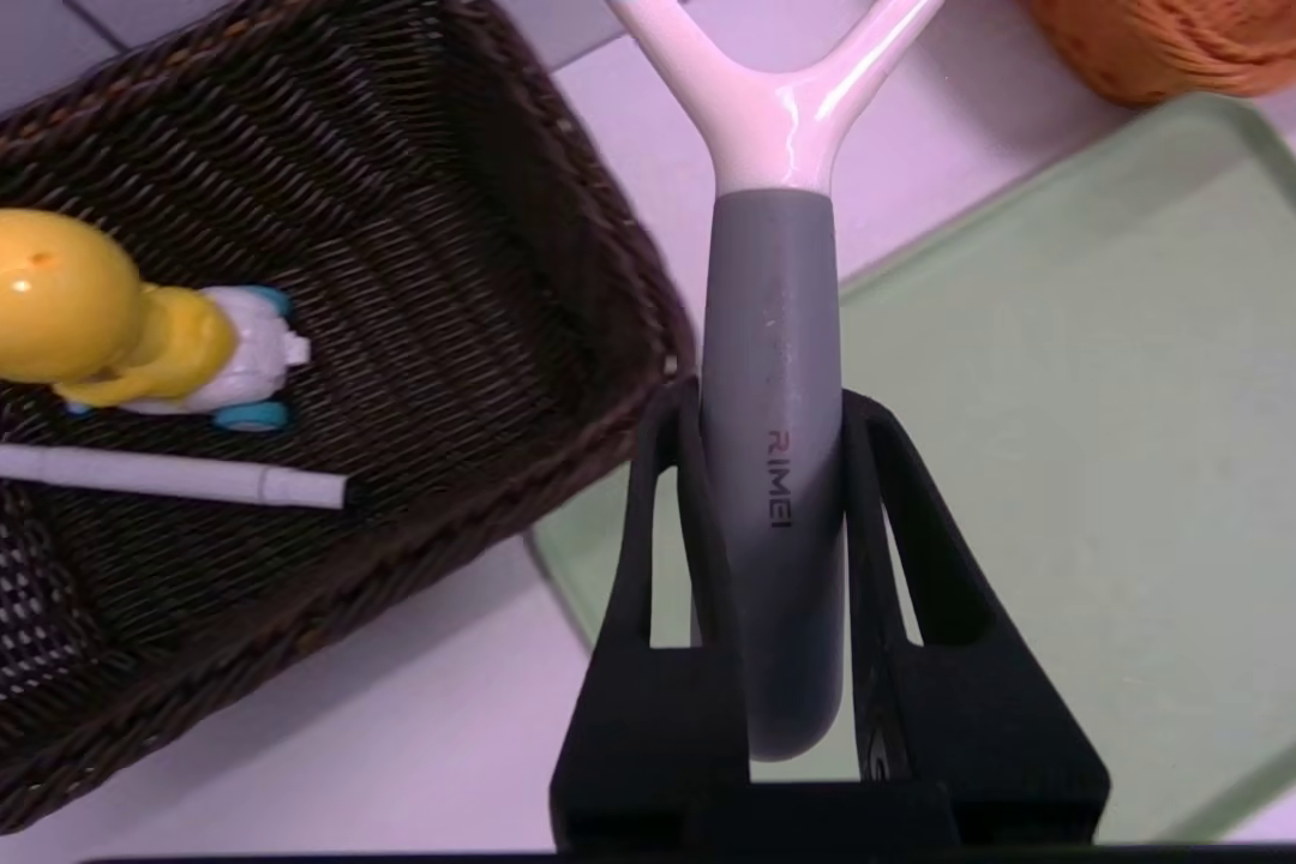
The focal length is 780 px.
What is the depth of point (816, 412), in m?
0.10
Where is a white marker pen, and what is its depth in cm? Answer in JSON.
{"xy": [165, 475], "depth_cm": 30.1}
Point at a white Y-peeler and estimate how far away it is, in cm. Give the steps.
Location: (774, 300)
Edges: (776, 73), (776, 759)
Apparent size = 759 − 73 = 686 px
Physical size ≈ 8.8 cm
Depth = focal length × physical size ÷ apparent size = 780 × 8.8 ÷ 686 = 10.0 cm
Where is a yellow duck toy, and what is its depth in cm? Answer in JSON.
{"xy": [90, 319], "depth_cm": 23.2}
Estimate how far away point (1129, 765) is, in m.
0.31
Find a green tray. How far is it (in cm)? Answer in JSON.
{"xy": [1147, 420], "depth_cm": 34.0}
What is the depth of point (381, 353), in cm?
33.9
